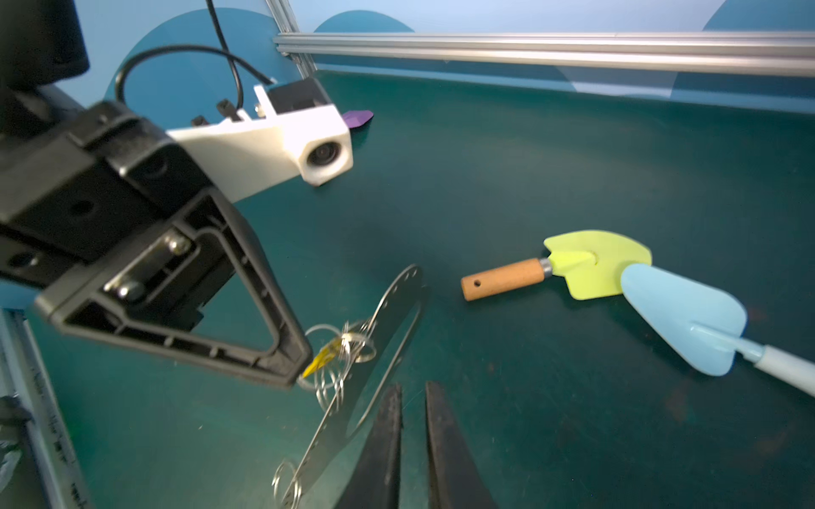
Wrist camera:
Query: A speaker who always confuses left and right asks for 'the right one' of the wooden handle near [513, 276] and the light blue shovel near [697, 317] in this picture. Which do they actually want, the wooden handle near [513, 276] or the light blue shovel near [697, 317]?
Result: the wooden handle
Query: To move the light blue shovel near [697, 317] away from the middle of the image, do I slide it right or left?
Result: right
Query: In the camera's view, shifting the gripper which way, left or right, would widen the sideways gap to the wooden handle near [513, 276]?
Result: left
